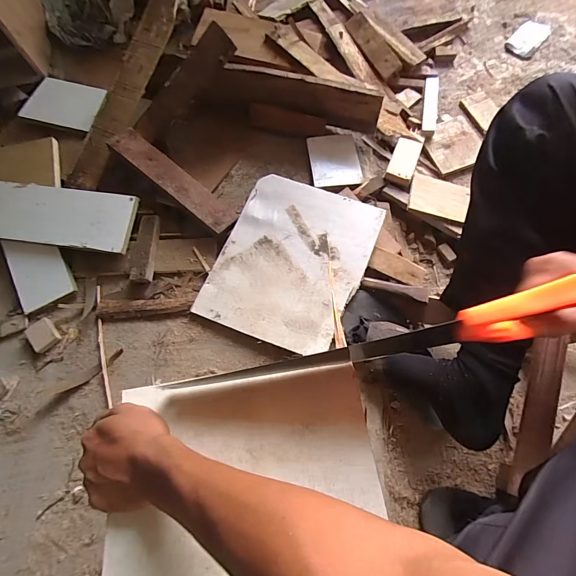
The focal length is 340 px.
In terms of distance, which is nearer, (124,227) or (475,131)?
(124,227)

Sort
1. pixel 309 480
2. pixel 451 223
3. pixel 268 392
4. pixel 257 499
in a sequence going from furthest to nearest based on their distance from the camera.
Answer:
pixel 451 223, pixel 268 392, pixel 309 480, pixel 257 499

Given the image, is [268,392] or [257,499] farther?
[268,392]

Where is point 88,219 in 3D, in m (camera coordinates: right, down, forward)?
(-0.385, -0.133, 0.664)

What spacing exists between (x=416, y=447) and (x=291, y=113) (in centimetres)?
70.1

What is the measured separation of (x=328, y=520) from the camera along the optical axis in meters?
0.198

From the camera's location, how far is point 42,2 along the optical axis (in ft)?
2.922

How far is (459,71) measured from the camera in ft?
2.815

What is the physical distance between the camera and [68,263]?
26.84 inches

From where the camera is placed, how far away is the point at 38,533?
53.8cm

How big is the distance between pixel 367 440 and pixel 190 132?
69.7 centimetres

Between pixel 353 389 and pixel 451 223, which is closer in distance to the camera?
pixel 353 389

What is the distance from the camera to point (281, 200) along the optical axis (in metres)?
0.676

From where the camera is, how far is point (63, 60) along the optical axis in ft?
2.973

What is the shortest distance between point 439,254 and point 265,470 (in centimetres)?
53.6

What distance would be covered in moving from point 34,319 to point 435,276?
30.90 inches

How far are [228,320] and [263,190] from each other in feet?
0.880

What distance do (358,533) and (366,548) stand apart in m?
0.011

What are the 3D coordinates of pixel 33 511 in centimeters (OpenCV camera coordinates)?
(-40.8, 35.9, 55.1)

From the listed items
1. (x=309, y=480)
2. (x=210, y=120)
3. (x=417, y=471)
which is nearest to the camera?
(x=309, y=480)

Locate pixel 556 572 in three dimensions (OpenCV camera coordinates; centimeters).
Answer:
(16.6, 17.6, 21.2)

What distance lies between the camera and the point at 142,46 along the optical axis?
0.746m

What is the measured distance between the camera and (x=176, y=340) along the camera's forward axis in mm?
633
